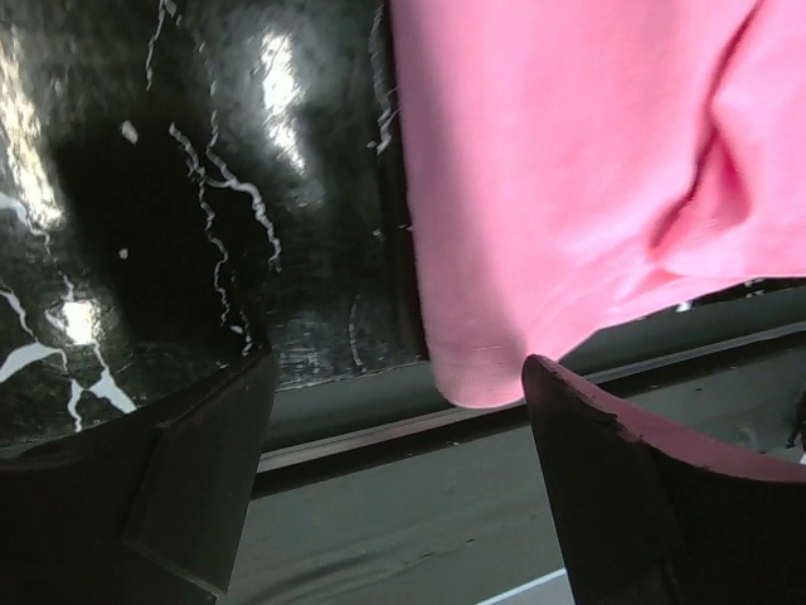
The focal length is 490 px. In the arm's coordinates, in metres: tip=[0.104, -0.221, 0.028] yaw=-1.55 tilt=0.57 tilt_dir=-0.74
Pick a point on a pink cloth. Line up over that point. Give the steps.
Pink cloth: at (606, 150)
Where the gripper would land: (374, 338)
Offset right in the image ≈ 0.074 m
Offset up in the image ≈ 0.059 m
Image right, in the arm's axes = (cos(yaw), sin(yaw)) = (cos(-1.55), sin(-1.55)) = (0.021, -1.000)
Image up, in the arm's axes = (-sin(yaw), cos(yaw)) = (1.000, 0.021)
Move = offset right * image right + offset up * image up = 0.074 * (0.021, -1.000) + 0.059 * (1.000, 0.021) = (0.061, -0.073) m
Goal = tip + move = (0.104, -0.221) + (0.061, -0.073) = (0.165, -0.294) m
Distance to move = sqrt(0.061^2 + (-0.073)^2) = 0.095 m
Lined up before the move (within 0.02 m)? 0.095 >= 0.02, so no
